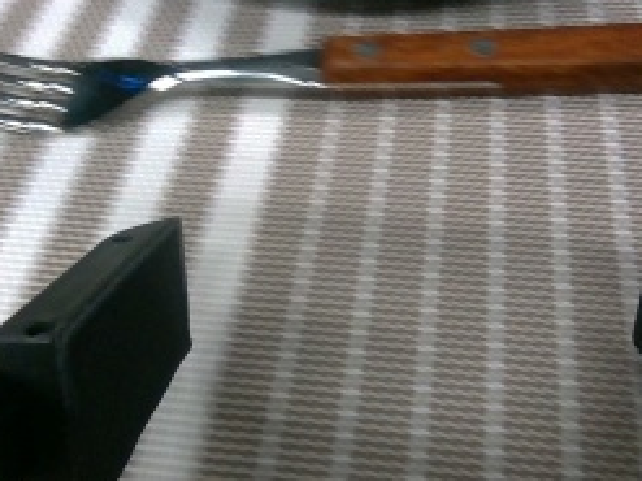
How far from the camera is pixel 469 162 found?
0.407 feet

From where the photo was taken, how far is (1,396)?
0.065 meters

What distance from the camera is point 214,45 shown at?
15.1cm

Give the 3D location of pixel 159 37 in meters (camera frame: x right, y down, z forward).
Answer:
(-0.044, -0.055, 0.155)

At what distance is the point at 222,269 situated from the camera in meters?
0.118

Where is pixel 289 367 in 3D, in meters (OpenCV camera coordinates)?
(-0.006, 0.024, 0.107)

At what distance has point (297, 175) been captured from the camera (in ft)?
0.419

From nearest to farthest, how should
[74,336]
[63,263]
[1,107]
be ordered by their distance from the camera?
[74,336], [63,263], [1,107]

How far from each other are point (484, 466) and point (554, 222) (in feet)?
0.167

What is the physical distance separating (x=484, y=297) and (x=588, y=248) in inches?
0.96

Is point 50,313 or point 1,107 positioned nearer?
point 50,313

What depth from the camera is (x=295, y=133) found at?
13.4cm

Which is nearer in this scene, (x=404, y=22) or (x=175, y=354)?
(x=175, y=354)

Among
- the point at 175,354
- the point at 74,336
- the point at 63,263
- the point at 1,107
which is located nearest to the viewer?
the point at 74,336

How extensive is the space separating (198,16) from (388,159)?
0.073 m

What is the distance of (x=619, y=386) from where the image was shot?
9.8cm

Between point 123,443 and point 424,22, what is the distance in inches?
4.86

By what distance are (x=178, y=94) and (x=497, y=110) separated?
79 mm

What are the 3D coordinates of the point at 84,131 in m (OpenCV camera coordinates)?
(-0.058, -0.027, 0.141)

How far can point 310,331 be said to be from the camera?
10.9cm

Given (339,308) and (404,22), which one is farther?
(404,22)

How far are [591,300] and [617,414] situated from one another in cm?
2.1

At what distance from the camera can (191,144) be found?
135 mm
